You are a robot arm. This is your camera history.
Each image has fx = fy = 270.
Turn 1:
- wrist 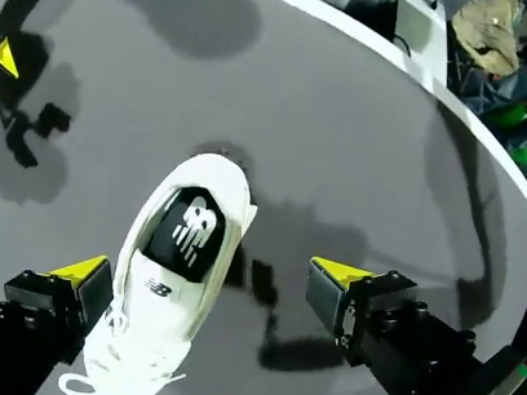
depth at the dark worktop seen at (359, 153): 31.5 cm
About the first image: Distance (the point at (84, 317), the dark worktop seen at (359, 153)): 31.5 cm
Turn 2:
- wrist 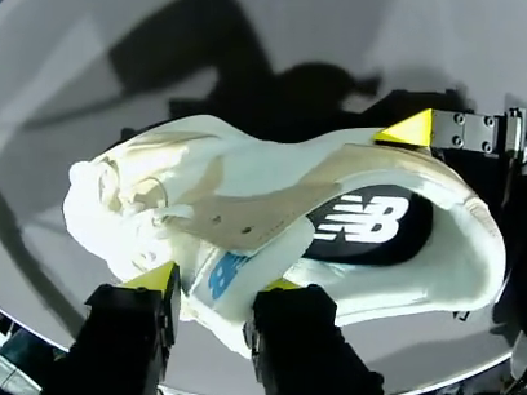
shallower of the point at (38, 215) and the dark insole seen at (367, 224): the dark insole seen at (367, 224)
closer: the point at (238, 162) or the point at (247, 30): the point at (238, 162)
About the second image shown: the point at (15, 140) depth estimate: 21.8 cm
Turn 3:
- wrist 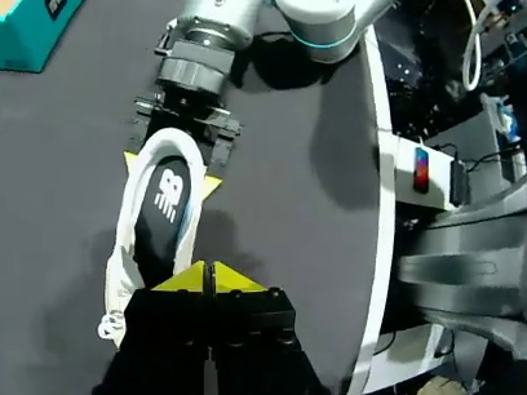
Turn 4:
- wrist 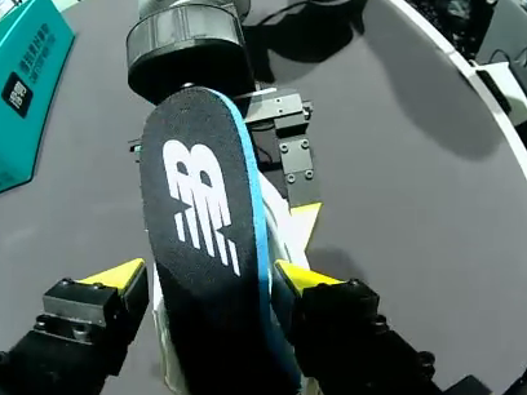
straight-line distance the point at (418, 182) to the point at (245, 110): 17.6 cm
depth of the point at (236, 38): 11.9 cm
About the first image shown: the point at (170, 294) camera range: 17.8 cm
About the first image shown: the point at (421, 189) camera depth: 33.1 cm
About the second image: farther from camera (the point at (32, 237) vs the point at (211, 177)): the point at (32, 237)
